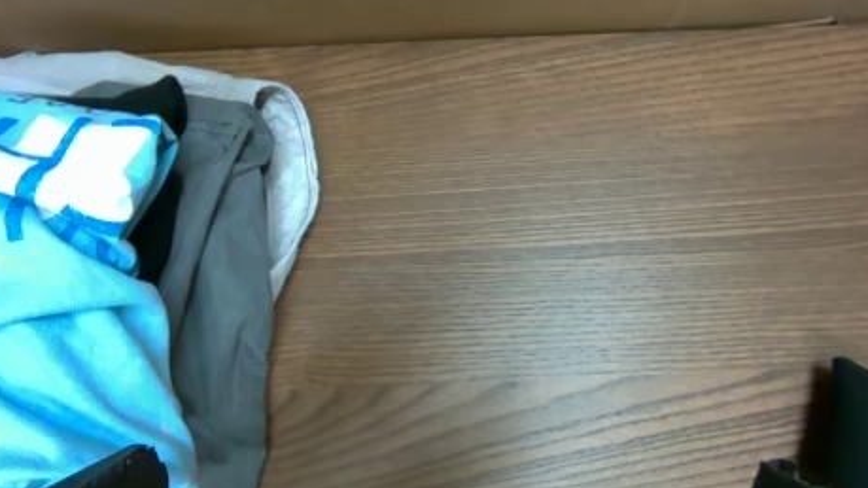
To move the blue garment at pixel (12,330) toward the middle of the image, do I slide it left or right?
right

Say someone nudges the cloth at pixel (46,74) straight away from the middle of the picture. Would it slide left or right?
left

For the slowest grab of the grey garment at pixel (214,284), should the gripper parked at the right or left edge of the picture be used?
right

